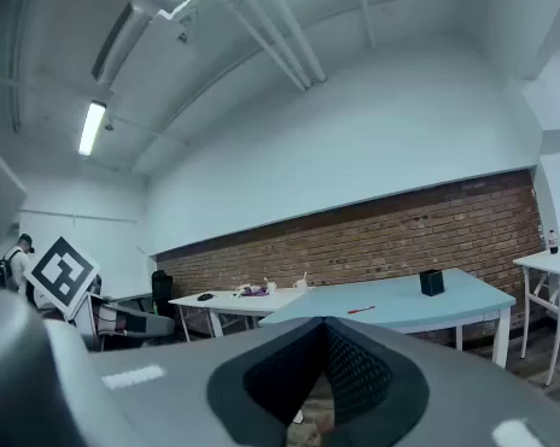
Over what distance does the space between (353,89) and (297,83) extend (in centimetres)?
54.3

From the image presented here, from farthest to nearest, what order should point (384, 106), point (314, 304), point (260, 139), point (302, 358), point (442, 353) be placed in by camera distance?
point (260, 139) > point (384, 106) > point (314, 304) > point (302, 358) > point (442, 353)

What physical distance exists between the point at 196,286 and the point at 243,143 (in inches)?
82.48

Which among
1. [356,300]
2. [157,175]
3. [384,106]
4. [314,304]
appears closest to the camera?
[356,300]

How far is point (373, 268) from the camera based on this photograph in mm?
1292

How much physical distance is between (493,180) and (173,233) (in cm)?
389.3

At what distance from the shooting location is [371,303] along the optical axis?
2.654ft

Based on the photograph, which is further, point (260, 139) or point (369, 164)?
point (260, 139)

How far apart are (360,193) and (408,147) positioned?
1.686ft

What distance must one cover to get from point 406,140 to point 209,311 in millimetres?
2136

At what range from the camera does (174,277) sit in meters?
3.09

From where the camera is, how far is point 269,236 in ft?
6.22

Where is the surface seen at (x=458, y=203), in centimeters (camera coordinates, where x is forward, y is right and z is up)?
(94.4, 128.9, 17.1)

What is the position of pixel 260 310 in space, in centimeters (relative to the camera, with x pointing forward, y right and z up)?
(117.6, -15.0, -57.7)

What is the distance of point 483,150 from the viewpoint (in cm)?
74.5

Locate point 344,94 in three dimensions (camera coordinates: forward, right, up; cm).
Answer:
(139.2, 52.4, 118.3)

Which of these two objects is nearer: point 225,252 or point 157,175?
point 225,252

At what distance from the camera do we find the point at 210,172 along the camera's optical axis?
91.99 inches

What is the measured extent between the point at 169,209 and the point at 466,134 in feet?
12.57

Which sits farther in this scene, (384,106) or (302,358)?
(384,106)

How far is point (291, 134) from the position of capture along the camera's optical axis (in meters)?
1.67

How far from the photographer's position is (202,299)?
1.73 metres

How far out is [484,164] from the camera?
74.4cm
